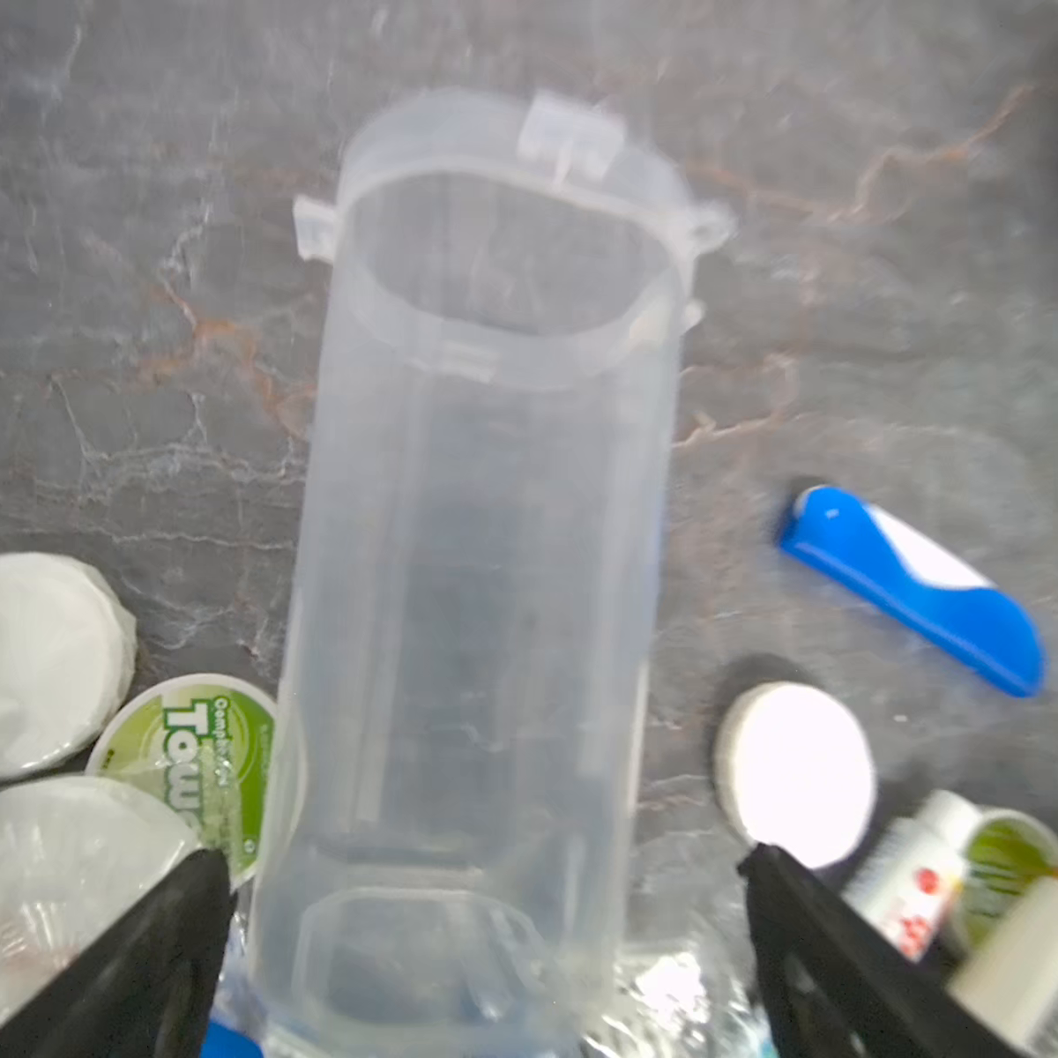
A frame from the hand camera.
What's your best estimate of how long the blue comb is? About 10.0 cm
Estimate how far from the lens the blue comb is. About 18.7 cm
